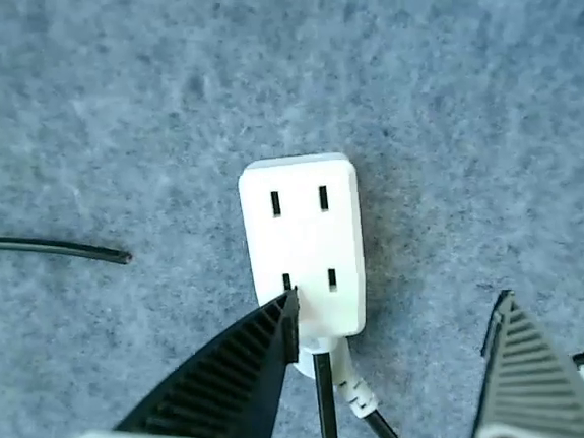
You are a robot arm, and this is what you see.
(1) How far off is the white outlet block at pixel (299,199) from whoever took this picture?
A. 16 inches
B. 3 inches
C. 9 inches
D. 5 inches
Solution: D. 5 inches
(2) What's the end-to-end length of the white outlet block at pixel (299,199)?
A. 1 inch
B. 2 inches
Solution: B. 2 inches
